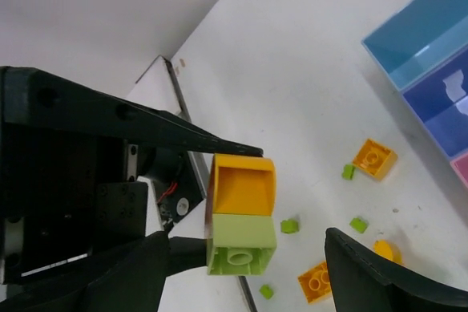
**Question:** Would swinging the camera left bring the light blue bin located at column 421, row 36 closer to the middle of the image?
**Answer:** No.

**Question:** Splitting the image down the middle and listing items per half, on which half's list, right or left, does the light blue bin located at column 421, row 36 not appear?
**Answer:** Left.

